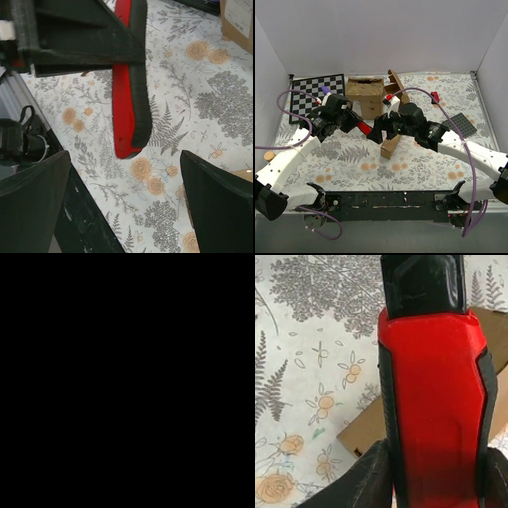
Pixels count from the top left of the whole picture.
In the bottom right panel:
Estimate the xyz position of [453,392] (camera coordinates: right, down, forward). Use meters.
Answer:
(0.020, 0.003, 0.114)

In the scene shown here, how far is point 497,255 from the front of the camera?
1.338 ft

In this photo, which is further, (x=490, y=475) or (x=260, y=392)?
(x=260, y=392)

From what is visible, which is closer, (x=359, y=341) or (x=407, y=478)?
(x=407, y=478)

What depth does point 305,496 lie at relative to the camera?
1.235 feet

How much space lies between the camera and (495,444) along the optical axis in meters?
0.482

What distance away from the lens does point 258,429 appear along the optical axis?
33.9 centimetres

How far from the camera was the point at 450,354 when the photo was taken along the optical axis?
0.358 feet

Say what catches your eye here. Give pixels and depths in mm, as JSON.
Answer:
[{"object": "red box cutter", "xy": [431, 348], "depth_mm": 109}]

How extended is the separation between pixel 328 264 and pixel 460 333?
0.244 m

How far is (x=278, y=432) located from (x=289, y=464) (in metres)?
0.032

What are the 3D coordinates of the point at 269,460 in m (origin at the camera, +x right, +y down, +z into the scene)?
(-0.089, 0.064, 0.351)

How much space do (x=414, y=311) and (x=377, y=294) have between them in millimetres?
255

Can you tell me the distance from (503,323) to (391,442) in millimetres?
262

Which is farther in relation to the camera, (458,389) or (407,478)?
(407,478)

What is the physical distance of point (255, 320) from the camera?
0.317 meters

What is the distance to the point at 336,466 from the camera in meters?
0.383

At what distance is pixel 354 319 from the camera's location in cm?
35.3
